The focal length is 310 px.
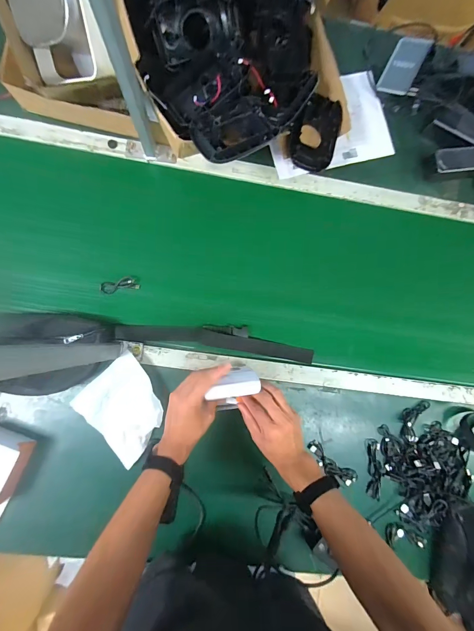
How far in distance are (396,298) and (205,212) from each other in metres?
0.68

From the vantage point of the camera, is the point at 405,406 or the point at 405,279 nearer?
the point at 405,406

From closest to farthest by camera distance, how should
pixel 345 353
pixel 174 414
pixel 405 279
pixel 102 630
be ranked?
pixel 102 630, pixel 174 414, pixel 405 279, pixel 345 353

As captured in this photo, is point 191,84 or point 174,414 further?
point 191,84

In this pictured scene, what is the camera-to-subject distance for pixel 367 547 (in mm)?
400

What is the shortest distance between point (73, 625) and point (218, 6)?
0.90 meters

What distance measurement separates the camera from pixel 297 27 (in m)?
0.61

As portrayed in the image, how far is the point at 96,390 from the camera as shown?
0.63 m

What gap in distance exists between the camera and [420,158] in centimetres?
76.8

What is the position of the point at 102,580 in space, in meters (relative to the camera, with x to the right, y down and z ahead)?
(-0.156, 0.307, 0.359)

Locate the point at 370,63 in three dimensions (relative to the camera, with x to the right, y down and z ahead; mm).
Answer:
(321, -607, 749)

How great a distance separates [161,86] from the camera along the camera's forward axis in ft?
1.88

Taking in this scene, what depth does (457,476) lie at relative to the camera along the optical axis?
26.46 inches

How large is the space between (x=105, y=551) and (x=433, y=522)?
659 mm

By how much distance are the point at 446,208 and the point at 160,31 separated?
27.94 inches

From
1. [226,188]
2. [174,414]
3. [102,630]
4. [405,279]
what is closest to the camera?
[102,630]

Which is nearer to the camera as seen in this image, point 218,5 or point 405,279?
point 218,5

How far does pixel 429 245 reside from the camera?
94.1cm

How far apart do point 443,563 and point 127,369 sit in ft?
2.57

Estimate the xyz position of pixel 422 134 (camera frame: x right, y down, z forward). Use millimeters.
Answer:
(457, -447, 767)

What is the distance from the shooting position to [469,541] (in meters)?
0.64

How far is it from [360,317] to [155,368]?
748 mm

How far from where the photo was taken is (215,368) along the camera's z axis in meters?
0.50
